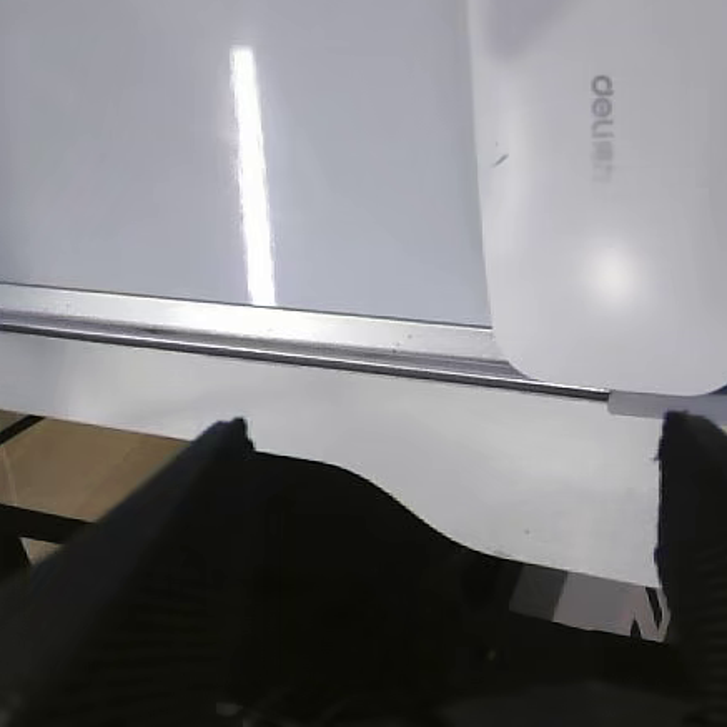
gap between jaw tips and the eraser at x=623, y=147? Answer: 3.6 in
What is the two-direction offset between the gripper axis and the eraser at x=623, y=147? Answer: 1.6 in to the right, then 1.1 in up
